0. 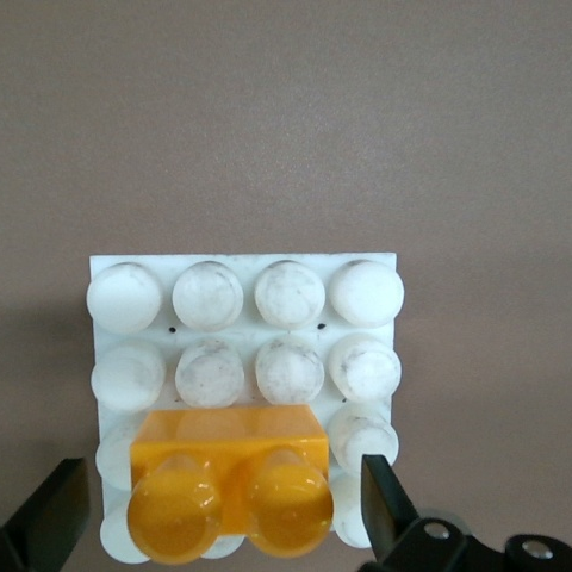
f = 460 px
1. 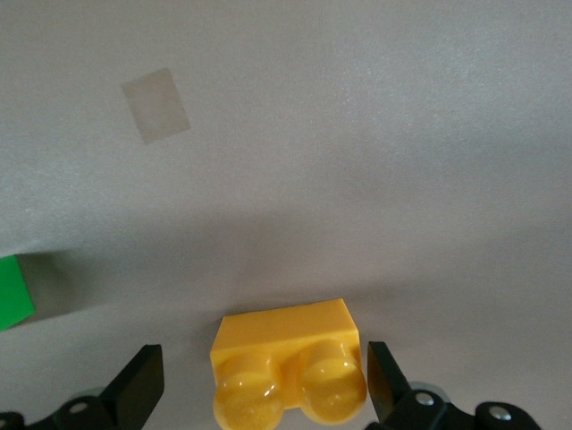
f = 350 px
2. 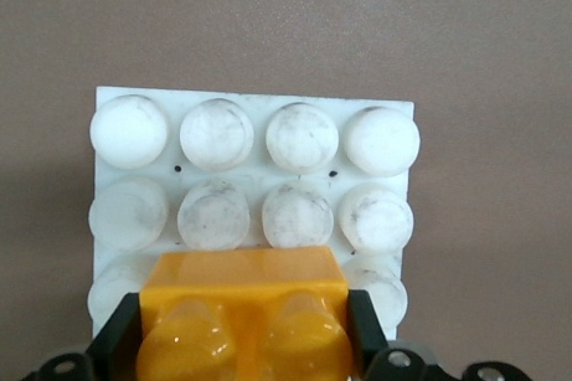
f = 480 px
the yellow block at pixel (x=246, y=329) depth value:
14.6 centimeters
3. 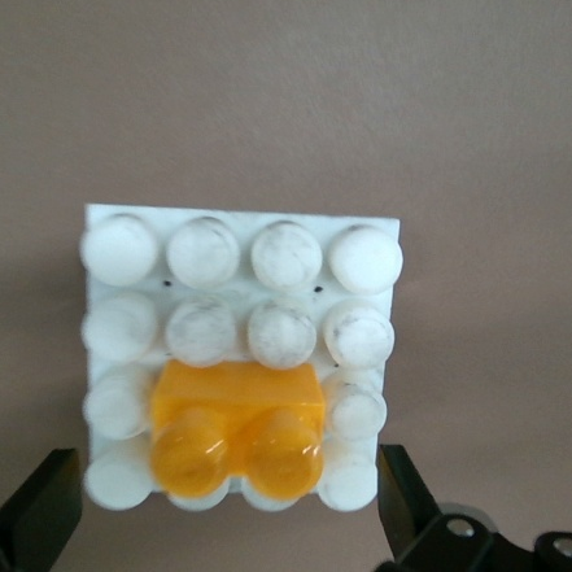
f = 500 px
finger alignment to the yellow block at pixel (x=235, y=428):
right: 0.2 centimeters; up: 1.2 centimeters
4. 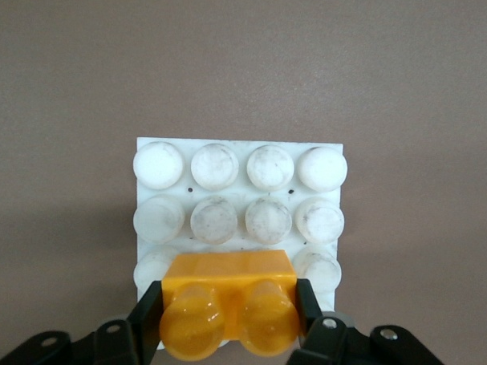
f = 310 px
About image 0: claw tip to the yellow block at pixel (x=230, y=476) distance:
1.5 centimeters
